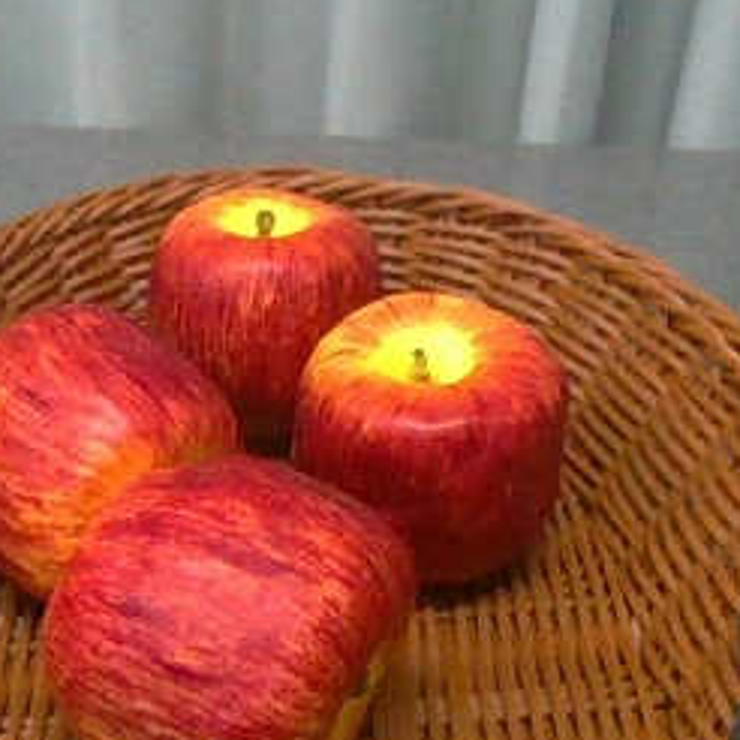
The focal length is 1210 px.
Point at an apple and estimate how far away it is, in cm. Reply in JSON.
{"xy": [227, 621], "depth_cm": 21.6}
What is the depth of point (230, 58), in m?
0.649
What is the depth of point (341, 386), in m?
0.287
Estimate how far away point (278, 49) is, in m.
0.640
